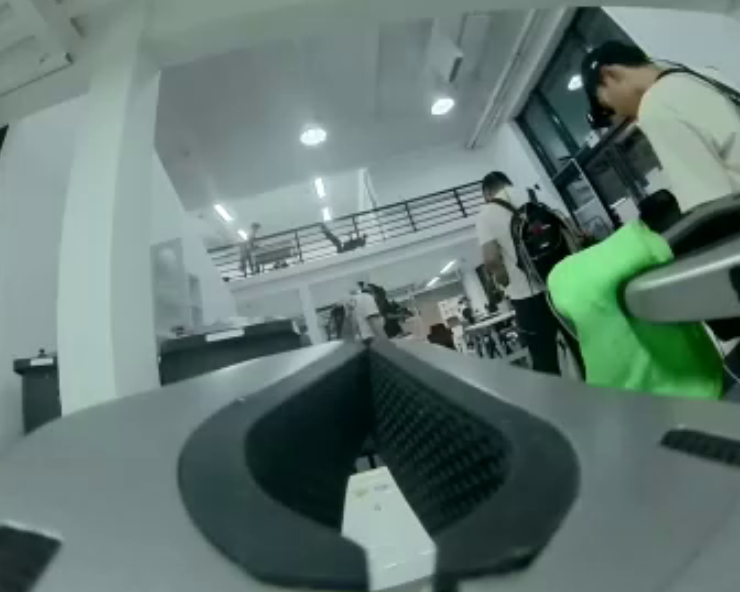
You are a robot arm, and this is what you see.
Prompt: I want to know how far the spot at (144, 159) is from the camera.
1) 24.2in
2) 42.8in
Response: 2

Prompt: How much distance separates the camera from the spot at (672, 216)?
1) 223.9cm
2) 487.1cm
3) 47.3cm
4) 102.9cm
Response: 1

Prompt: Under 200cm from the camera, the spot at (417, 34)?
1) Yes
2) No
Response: 2

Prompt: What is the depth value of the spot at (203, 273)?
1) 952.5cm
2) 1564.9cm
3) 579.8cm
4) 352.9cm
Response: 4

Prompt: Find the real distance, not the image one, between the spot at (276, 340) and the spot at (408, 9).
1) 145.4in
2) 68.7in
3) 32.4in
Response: 2

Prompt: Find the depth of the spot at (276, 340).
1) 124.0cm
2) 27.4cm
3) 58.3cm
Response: 1

